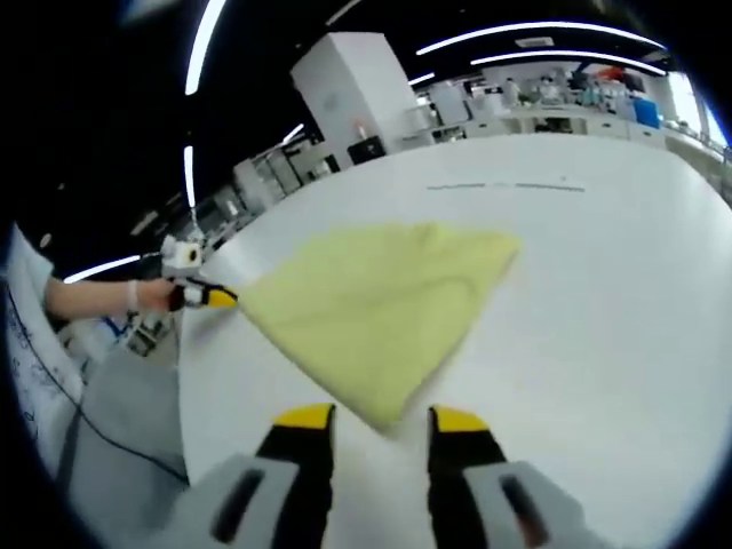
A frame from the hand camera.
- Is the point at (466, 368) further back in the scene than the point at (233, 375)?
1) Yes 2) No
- 2)
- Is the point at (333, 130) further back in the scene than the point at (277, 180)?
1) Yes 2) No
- 2)
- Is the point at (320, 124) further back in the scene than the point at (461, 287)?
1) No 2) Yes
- 2)
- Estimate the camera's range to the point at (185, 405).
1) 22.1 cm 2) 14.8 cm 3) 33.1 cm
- 1)
